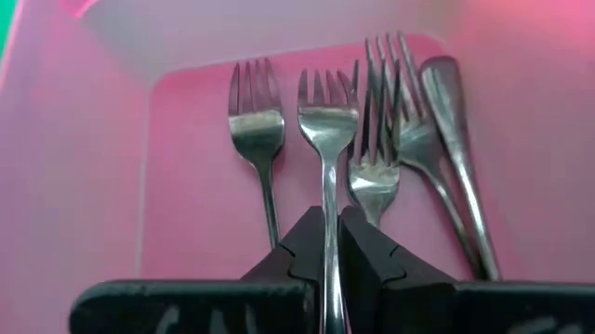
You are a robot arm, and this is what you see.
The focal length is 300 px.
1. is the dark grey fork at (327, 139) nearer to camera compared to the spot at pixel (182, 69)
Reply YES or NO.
YES
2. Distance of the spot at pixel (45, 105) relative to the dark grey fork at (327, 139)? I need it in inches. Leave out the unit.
4.0
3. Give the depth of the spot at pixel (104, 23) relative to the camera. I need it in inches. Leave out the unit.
5.4
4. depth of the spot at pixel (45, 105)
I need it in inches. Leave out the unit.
4.2
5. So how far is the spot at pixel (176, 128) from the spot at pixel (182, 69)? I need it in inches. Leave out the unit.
1.5
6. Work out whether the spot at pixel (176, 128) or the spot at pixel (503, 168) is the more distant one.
spot at pixel (176, 128)
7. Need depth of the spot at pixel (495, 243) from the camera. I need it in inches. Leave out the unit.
4.9
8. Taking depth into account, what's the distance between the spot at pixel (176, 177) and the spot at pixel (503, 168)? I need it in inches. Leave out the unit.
5.8
